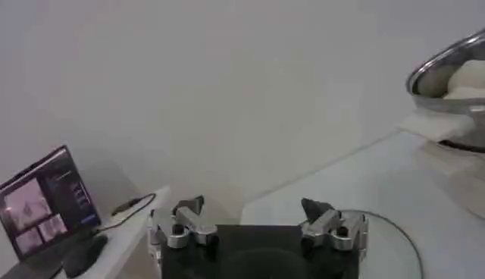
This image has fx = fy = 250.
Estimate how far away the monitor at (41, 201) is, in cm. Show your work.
Real size ≈ 24.4 cm
Endpoints: (26, 168), (60, 240)
Apparent size = sqrt((60 - 26)^2 + (240 - 168)^2) = 80 px
Distance = focal length * real size / apparent size = 250 * 24.4 / 80 = 76.2 cm
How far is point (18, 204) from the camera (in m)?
0.79
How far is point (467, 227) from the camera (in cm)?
38.2
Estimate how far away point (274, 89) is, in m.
0.69
